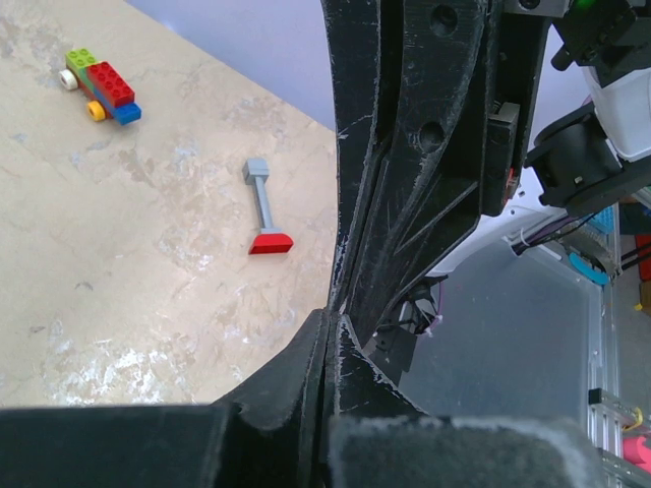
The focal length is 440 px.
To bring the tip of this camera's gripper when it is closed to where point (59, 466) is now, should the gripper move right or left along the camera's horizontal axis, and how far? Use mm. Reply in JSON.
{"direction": "left", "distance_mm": 21}

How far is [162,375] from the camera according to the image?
0.56 metres

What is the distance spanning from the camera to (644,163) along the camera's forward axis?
1.262 feet

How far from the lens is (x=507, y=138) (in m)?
0.15

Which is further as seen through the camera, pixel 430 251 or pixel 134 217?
pixel 134 217

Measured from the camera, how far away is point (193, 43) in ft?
2.73

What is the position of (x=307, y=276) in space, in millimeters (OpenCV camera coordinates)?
(-27, 51, 699)

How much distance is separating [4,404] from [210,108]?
51.7 cm

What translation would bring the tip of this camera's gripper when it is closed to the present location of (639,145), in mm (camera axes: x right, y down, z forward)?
(278, -113, 221)

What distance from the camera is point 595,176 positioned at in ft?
1.36

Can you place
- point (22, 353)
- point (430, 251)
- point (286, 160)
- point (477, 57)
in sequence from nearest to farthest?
point (477, 57) < point (430, 251) < point (22, 353) < point (286, 160)

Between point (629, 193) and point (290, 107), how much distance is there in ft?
1.99

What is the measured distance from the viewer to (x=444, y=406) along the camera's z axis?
68.5 centimetres

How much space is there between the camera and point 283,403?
7.5cm

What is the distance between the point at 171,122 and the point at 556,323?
2.699 feet

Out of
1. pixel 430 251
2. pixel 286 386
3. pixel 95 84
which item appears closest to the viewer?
pixel 286 386

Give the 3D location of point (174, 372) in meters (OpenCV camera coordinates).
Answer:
(-0.190, 0.163, 0.563)

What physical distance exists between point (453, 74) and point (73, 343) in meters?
0.56

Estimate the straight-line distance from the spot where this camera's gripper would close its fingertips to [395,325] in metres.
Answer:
0.58

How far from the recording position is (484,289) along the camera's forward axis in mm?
827

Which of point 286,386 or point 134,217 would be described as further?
point 134,217

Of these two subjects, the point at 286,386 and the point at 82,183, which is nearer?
the point at 286,386

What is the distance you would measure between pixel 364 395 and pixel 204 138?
72.0 cm

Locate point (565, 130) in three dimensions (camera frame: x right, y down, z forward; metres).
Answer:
(0.247, -0.117, 0.433)

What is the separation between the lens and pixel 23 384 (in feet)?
1.65

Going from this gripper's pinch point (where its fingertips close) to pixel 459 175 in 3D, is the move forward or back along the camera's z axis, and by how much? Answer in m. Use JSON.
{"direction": "forward", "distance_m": 0.019}

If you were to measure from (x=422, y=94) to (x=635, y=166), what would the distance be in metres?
0.37
